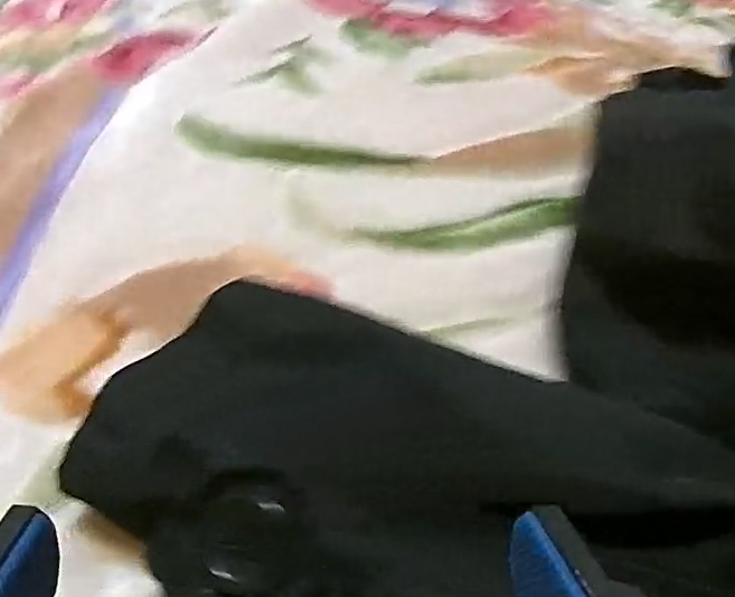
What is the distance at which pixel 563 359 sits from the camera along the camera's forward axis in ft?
0.724

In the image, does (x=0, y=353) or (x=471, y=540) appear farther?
(x=0, y=353)

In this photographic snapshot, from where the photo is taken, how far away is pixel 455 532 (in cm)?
14.8

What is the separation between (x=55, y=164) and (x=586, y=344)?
24.7cm

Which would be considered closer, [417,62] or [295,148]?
[295,148]

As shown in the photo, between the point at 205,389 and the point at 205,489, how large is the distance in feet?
0.094

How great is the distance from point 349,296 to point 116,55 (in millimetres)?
263

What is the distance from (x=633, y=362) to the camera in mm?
198

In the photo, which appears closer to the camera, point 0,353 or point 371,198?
point 0,353

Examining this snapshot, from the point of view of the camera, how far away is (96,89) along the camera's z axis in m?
0.356

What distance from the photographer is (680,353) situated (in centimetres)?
19.1

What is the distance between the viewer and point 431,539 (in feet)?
0.484

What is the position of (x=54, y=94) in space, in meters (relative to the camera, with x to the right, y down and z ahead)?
(-0.177, -0.121, 0.355)

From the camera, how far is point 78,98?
349mm

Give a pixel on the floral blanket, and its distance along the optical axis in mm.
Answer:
(301,128), 325 mm

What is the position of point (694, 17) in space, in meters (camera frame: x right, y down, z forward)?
(0.307, -0.260, 0.549)

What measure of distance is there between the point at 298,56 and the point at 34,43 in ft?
0.665

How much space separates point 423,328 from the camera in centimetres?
23.4
